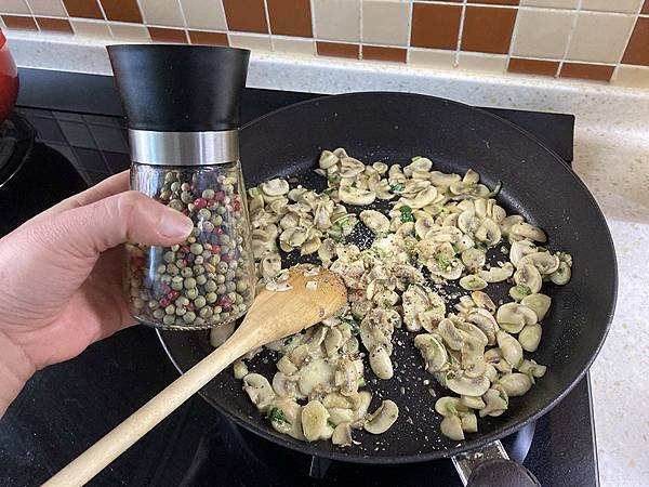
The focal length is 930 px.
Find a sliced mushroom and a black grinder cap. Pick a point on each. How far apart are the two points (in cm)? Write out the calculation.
Sliced mushroom: pixel (466, 383), depth: about 49.7 cm
Black grinder cap: pixel (180, 86), depth: about 42.1 cm
Difference across the image: about 20.4 cm
Depth difference = 49.7 - 42.1 = 7.6 cm
Straight-line distance = sqrt(difference across the image^2 + depth difference^2) = sqrt(20.4^2 + 7.6^2) = 21.8 cm
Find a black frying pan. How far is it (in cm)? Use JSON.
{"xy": [518, 194], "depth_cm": 60.1}
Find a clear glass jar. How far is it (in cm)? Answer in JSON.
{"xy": [201, 257], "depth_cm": 45.7}
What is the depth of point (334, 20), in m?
0.622
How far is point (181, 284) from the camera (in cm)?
45.7
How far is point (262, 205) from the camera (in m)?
0.604
